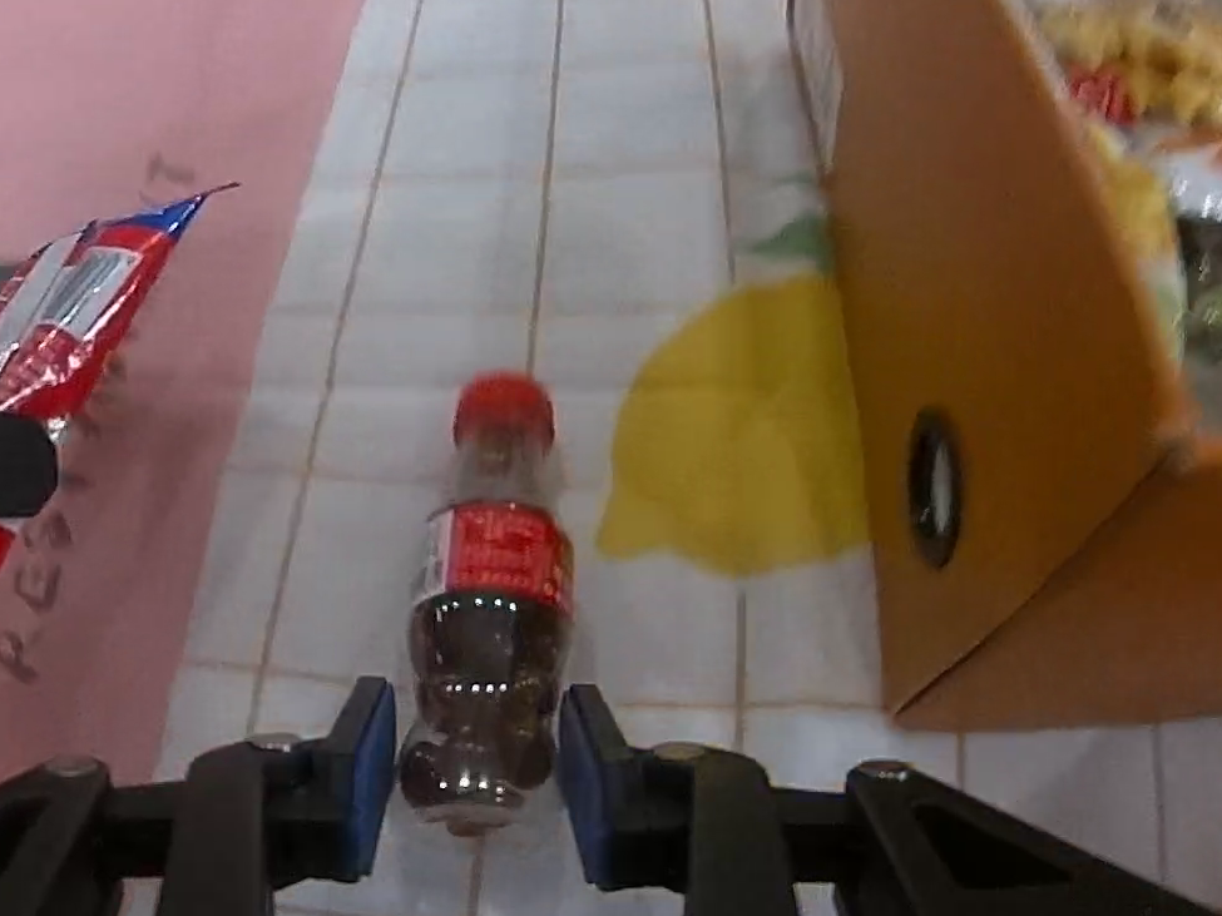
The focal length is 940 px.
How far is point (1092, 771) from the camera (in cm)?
16.1
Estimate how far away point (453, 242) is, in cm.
24.6
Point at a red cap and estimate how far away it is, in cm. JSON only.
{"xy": [491, 400], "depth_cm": 17.4}
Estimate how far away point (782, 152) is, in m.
0.246
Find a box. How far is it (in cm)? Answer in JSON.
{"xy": [1083, 558], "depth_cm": 9.3}
